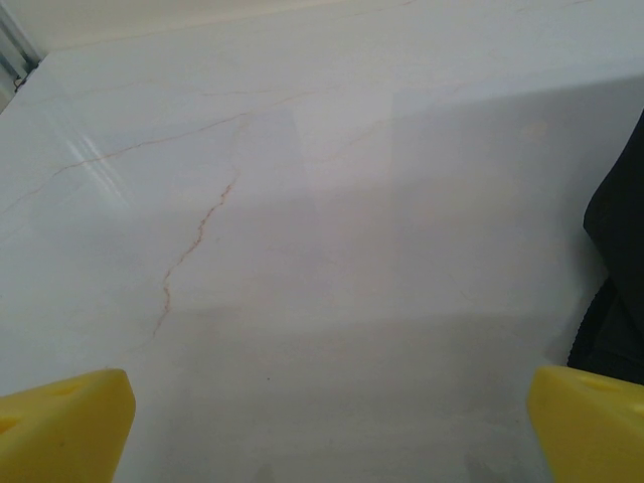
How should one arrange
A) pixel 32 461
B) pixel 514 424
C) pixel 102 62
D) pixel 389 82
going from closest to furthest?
1. pixel 32 461
2. pixel 514 424
3. pixel 389 82
4. pixel 102 62

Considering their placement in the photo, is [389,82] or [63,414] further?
[389,82]

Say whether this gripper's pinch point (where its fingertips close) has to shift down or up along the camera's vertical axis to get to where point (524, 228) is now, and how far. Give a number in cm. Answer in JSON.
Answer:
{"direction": "up", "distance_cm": 4.1}

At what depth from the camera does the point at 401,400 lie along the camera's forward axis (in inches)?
5.84

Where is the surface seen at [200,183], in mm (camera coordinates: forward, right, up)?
(244, -75, 35)

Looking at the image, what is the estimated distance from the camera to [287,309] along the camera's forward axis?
0.591 feet

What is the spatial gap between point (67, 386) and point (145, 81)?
328mm

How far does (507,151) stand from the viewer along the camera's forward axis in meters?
0.223

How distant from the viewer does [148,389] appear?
0.165 metres

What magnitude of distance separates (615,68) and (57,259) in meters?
0.365

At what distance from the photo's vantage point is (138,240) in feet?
0.725

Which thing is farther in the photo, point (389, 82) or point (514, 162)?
point (389, 82)

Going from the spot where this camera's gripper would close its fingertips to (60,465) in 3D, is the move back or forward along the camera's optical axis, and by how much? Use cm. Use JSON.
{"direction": "back", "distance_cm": 2.2}

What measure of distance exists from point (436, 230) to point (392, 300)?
45 millimetres

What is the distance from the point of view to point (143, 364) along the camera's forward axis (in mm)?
173

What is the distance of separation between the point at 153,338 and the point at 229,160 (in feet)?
0.404

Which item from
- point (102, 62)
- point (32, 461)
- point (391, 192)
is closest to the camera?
point (32, 461)

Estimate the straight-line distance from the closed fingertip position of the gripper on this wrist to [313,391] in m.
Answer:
0.066

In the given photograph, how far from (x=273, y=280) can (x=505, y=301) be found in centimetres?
10.4

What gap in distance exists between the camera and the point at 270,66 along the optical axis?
326mm

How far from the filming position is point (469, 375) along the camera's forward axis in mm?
150

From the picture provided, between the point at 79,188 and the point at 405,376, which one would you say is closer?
the point at 405,376

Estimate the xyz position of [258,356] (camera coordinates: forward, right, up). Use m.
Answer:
(0.168, -0.027, -0.049)

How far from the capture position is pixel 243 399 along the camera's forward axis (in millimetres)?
157

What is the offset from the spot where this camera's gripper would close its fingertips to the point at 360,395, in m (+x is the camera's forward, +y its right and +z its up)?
(0.058, 0.013, -0.025)

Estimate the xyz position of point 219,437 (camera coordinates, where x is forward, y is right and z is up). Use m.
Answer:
(0.149, -0.039, -0.074)

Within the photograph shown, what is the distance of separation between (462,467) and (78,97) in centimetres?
39.1
